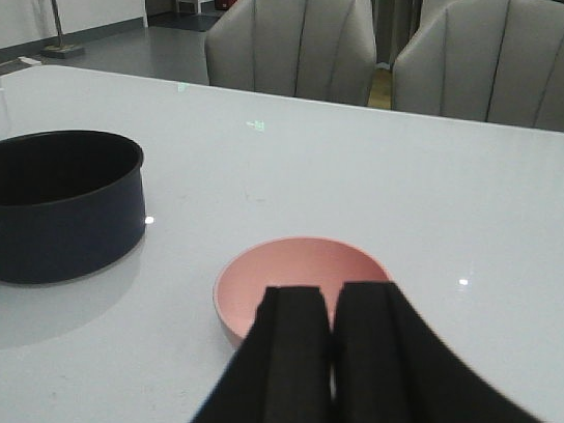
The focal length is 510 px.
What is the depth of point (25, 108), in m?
0.879
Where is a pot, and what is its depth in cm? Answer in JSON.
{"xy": [67, 202], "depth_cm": 43.3}
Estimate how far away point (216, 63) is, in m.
1.376
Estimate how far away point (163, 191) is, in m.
0.629
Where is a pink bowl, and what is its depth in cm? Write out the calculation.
Location: (323, 262)
Edge pixels: (215, 303), (377, 263)
Size in pixels = √((377 − 215)² + (303 − 263)²) = 167 px
Real size ≈ 13.6 cm
Distance = focal length × real size ÷ size in pixels = 510 × 13.6 ÷ 167 = 41.5 cm
